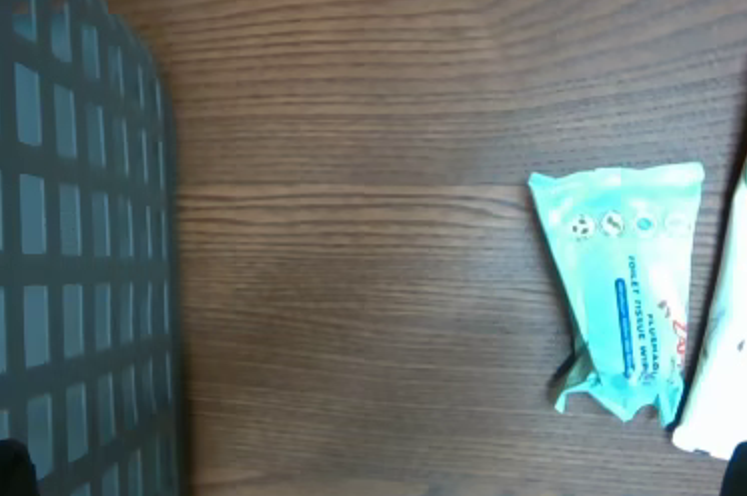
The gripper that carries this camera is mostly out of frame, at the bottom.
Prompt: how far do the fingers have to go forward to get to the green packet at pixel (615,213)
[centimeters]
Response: 22.1 cm

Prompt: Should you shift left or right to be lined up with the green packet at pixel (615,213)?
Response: right

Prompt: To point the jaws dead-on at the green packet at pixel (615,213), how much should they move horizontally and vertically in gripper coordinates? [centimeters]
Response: right by 12.1 cm; down by 5.1 cm

